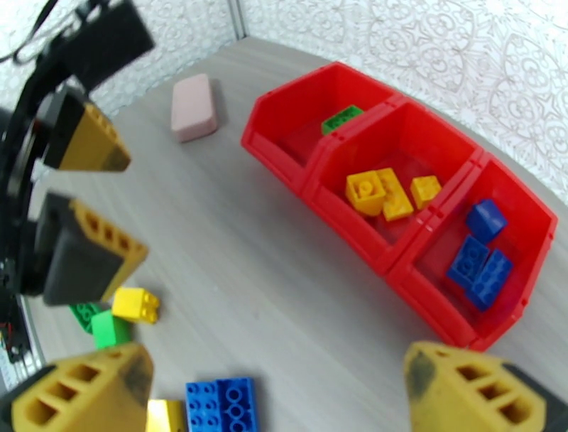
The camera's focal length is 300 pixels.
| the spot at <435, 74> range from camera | 39.5 centimeters |
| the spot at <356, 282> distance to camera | 28.6 centimeters |
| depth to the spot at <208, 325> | 28.0 centimeters |
